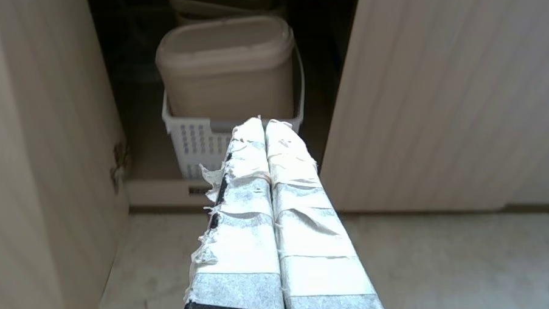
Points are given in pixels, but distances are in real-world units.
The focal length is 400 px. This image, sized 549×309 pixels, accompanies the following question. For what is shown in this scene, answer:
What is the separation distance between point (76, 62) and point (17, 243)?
275 millimetres

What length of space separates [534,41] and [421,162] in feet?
0.859

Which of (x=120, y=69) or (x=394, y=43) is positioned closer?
(x=394, y=43)

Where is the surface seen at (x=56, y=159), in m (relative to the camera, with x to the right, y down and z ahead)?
(-0.299, 0.007, 0.514)

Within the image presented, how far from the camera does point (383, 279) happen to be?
0.817 meters

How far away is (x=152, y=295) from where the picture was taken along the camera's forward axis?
0.753 meters

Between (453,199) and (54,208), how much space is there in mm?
758

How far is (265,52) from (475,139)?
0.405m

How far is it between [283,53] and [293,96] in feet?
0.463

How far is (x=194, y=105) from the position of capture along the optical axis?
70.7cm

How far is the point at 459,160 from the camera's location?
0.780m

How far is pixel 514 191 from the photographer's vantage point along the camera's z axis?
0.854 m

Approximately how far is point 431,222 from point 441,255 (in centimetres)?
8.2

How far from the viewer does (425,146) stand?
0.748 m

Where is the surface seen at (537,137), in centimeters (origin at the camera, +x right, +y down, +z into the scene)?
(46.0, -2.9, 74.9)

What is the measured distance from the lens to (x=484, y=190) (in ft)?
2.789

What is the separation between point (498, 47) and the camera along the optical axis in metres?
0.610

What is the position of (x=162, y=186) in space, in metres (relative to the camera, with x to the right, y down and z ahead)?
(-0.237, 0.068, 0.814)

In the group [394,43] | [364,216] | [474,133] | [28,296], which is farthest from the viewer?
[364,216]

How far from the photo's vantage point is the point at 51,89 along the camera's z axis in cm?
49.3

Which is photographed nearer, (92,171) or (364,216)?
(92,171)

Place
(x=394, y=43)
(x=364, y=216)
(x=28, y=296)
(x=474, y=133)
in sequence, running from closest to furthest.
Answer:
1. (x=28, y=296)
2. (x=394, y=43)
3. (x=474, y=133)
4. (x=364, y=216)
